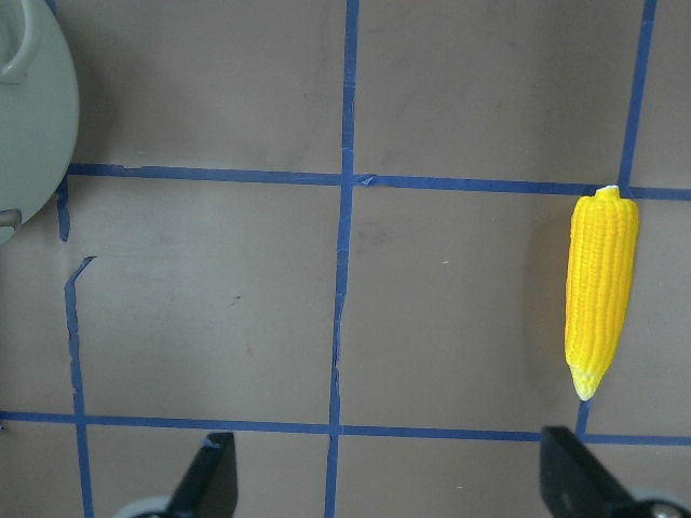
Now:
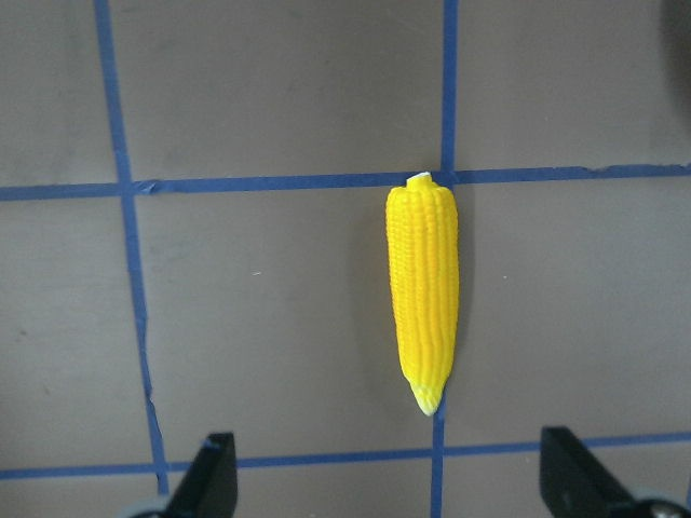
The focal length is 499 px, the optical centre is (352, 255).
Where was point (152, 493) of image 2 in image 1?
[324, 453]
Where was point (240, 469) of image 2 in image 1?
[401, 438]
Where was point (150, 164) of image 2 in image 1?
[371, 161]
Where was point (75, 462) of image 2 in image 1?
[259, 417]
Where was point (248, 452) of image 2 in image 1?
[412, 422]
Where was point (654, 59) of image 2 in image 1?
out of view
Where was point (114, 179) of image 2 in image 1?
[339, 171]
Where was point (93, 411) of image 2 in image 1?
[284, 372]
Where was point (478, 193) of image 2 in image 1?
[648, 208]
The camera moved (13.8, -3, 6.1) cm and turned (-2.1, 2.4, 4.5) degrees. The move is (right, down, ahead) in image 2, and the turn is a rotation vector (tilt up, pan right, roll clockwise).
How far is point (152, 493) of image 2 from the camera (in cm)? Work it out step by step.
In image 1: (324, 453)
Lens distortion: small
Without the rotation = (324, 453) rotated by (2.1, -2.4, -4.5) degrees = (318, 435)
Disparity in x = 318 - 152 = 166 px
Pixels from centre = 318 - 352 = -34 px
Depth = (focal length × move right - pixels from centre × move ahead) / disparity = (499 × 13.8 - (-34) × 6.1) / 166 = (6886.2 - (-207.4)) / 166 = 7093.6 / 166 = 42.7 cm
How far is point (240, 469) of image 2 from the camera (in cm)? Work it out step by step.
In image 1: (401, 438)
Lens distortion: small
Without the rotation = (401, 438) rotated by (2.1, -2.4, -4.5) degrees = (393, 413)
Disparity in x = 393 - 240 = 153 px
Pixels from centre = 393 - 352 = 41 px
Depth = (focal length × move right - pixels from centre × move ahead) / disparity = (499 × 13.8 - 41 × 6.1) / 153 = (6886.2 - 250.1) / 153 = 6636.1 / 153 = 43.4 cm
